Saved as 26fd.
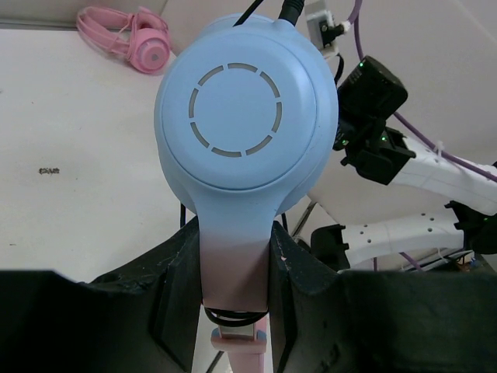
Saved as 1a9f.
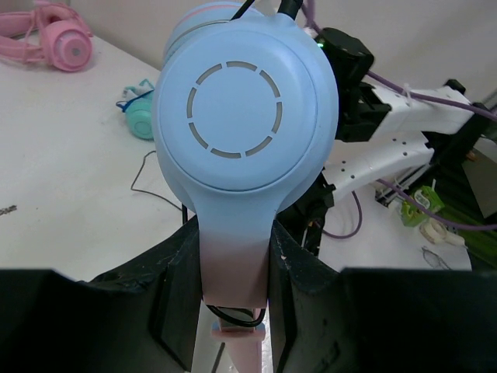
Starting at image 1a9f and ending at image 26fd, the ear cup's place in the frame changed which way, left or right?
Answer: right
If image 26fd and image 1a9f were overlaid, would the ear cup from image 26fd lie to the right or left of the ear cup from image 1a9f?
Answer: right
